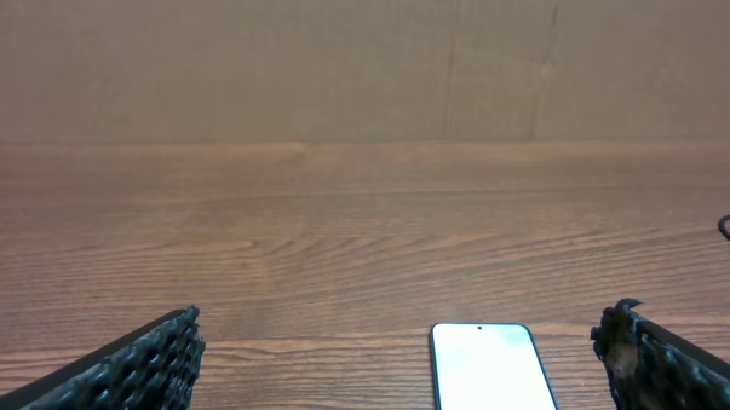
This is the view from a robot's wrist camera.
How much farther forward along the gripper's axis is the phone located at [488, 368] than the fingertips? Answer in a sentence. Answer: Along the gripper's pointing direction, the phone located at [488, 368] lies ahead of the fingertips by 0.119 m.
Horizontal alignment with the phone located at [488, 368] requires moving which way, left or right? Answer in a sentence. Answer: In this image, the phone located at [488, 368] sits on the gripper's right.
